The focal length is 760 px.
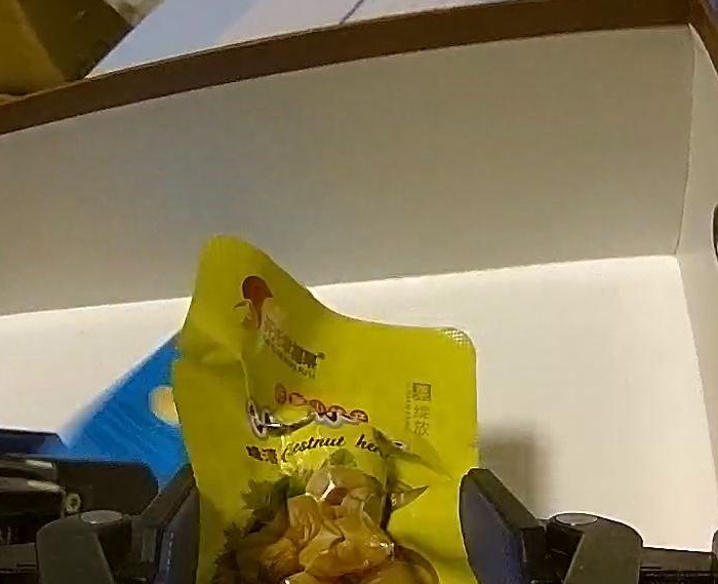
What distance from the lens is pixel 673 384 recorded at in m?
0.247

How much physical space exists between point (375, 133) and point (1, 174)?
14.4 centimetres

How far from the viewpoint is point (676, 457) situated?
0.759ft

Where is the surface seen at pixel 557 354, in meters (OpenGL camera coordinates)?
(0.070, -0.022, -0.265)

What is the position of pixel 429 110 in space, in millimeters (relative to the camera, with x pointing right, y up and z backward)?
(22, 56, -232)

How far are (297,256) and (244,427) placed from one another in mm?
160

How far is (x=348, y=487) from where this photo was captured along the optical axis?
0.134 meters

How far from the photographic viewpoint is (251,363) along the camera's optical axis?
0.483 ft

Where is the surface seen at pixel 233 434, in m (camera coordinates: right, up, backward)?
(-0.023, -0.026, -0.138)

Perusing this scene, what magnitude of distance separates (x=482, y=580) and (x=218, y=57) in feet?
0.569

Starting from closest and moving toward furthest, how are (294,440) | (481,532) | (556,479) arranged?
(481,532) → (294,440) → (556,479)

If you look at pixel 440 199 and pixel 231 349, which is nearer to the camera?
pixel 231 349

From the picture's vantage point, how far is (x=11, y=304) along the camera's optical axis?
340 millimetres

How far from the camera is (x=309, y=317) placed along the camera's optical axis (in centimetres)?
15.8

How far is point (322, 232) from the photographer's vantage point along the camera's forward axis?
0.928 feet

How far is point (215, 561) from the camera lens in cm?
12.1

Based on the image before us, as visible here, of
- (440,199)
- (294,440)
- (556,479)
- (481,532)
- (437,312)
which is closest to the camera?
(481,532)

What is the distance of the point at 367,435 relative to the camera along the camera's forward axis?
144 millimetres

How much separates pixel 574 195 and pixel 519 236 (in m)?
0.029

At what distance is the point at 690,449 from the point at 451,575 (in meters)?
0.141

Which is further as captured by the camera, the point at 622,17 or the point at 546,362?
the point at 546,362

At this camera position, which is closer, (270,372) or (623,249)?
(270,372)
